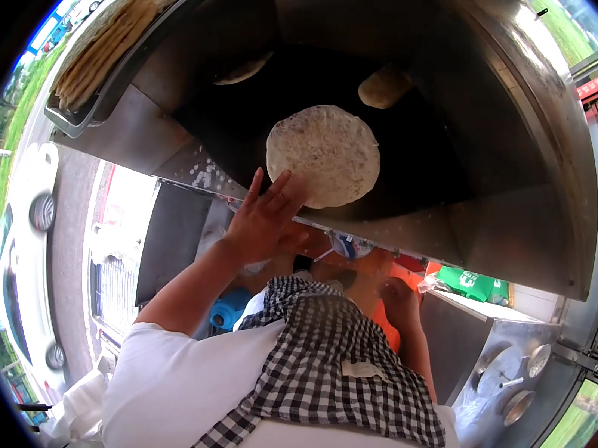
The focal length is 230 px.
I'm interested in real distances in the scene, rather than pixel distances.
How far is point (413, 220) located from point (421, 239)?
0.149ft

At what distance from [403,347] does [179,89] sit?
26.35 inches

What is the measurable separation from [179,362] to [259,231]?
228mm

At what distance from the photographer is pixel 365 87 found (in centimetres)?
40.8

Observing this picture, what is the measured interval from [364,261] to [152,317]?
1.029 metres

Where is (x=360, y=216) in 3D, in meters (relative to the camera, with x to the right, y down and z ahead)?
(0.124, -0.016, 0.451)

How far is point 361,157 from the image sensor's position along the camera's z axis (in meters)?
0.413

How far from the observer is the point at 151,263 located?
61.0 centimetres

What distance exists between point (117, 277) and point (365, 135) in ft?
3.038

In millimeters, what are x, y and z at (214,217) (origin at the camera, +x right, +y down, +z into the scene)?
(-372, -32, 971)

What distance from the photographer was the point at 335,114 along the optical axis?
1.383 ft

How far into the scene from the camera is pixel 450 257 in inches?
17.20

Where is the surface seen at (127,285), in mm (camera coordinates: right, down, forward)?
(-642, 212, 655)

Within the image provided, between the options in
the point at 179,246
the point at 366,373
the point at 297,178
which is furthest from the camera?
the point at 179,246

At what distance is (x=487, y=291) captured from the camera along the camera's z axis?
1.078 m

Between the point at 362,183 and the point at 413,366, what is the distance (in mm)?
377

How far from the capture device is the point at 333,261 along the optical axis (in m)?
1.182

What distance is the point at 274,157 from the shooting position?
0.428 m

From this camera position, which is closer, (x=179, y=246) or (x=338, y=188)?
(x=338, y=188)

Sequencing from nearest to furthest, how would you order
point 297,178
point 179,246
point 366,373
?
point 366,373 < point 297,178 < point 179,246

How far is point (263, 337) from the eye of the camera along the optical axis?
0.235m
